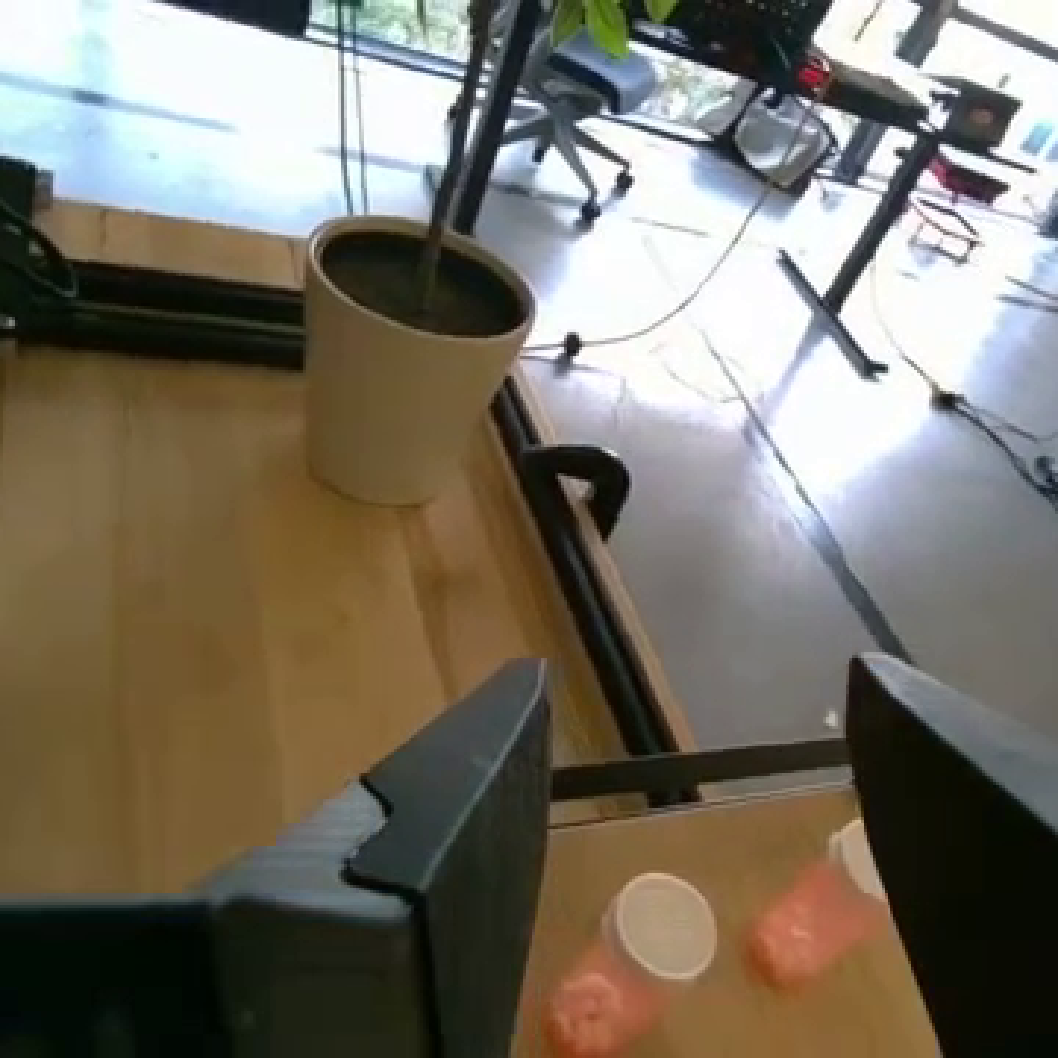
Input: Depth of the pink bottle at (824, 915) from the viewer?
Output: 27.8 cm.
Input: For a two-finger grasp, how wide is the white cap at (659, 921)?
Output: 2.6 cm.
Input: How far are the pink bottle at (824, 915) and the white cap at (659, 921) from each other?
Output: 7.3 cm.
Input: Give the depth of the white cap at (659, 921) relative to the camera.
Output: 22.9 cm.
